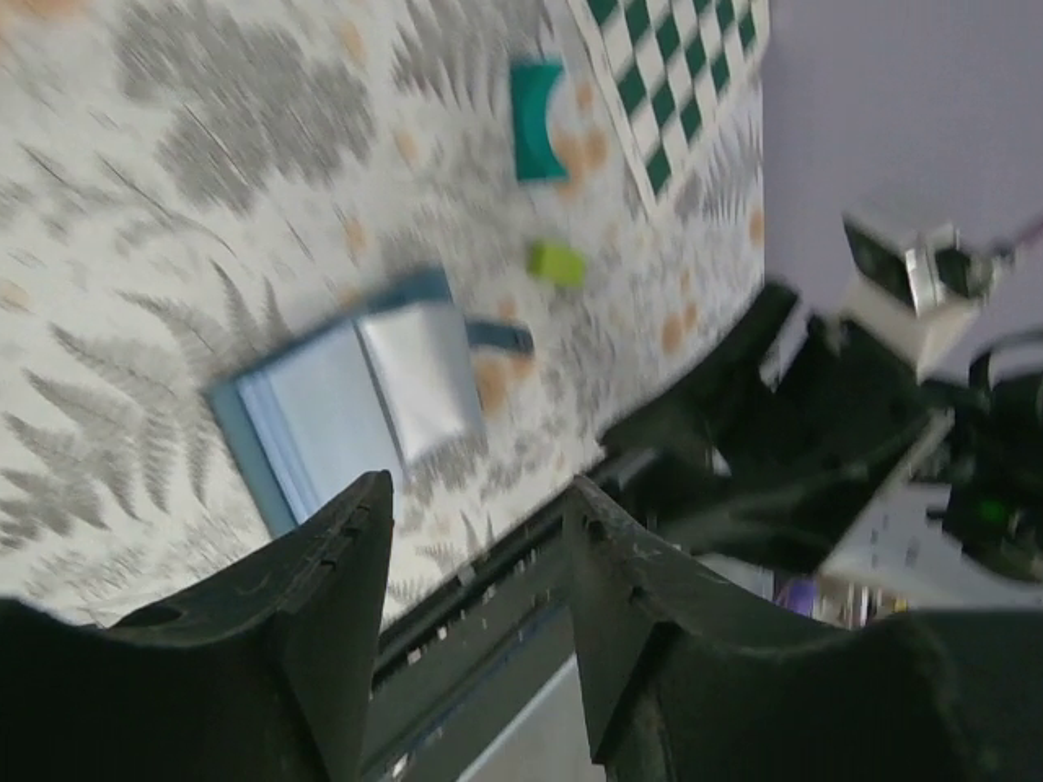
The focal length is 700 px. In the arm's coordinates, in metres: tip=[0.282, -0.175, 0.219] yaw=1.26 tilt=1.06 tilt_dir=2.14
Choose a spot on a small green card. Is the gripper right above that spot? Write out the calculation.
Small green card: pixel (558, 263)
Spot straight below the gripper: (98, 396)
Error right in the picture: about 0.296 m
Error up in the picture: about 0.065 m
Picture right, in the arm's axes = (cos(yaw), sin(yaw)) = (cos(1.26), sin(1.26)) = (0.306, 0.952)
Picture up, in the arm's axes = (-sin(yaw), cos(yaw)) = (-0.952, 0.306)
Move = error right * picture right + error up * picture up = 0.296 * (0.306, 0.952) + 0.065 * (-0.952, 0.306) = (0.029, 0.302) m
Goal = tip + move = (0.282, -0.175) + (0.029, 0.302) = (0.311, 0.127) m
Length of the move = sqrt(0.029^2 + 0.302^2) = 0.303 m
Lined up (within 0.02 m)? 0.303 >= 0.02, so no
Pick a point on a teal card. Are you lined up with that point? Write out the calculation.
Teal card: pixel (538, 118)
Spot straight below the gripper: (98, 396)
Error right in the picture: about 0.272 m
Error up in the picture: about 0.157 m
Picture right, in the arm's axes = (cos(yaw), sin(yaw)) = (cos(1.26), sin(1.26)) = (0.306, 0.952)
Picture up, in the arm's axes = (-sin(yaw), cos(yaw)) = (-0.952, 0.306)
Move = error right * picture right + error up * picture up = 0.272 * (0.306, 0.952) + 0.157 * (-0.952, 0.306) = (-0.066, 0.307) m
Goal = tip + move = (0.282, -0.175) + (-0.066, 0.307) = (0.216, 0.132) m
Length of the move = sqrt((-0.066)^2 + 0.307^2) = 0.314 m
Lined up (within 0.02 m)? 0.314 >= 0.02, so no
